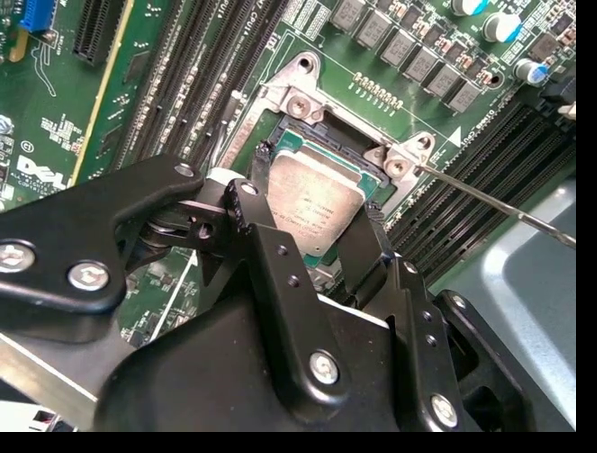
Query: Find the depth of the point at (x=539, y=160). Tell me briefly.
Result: Close to 14.3 cm.
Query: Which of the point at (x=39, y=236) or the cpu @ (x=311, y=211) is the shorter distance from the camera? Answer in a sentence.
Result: The point at (x=39, y=236) is closer.
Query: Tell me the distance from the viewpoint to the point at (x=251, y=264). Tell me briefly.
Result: Maybe 8.5 cm.
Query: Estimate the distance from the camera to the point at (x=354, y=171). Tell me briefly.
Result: 14.2 cm or so.
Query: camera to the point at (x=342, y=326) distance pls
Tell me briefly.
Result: Roughly 8.4 cm from the viewpoint.
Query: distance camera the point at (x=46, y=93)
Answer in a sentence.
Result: The camera is 13.6 cm from the point at (x=46, y=93).
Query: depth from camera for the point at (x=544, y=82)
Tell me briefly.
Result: About 12.3 cm from the camera.
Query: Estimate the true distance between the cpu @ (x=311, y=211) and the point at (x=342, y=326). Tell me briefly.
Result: Around 6.8 cm.
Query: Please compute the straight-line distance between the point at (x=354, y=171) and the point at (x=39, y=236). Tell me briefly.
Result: 10.9 cm
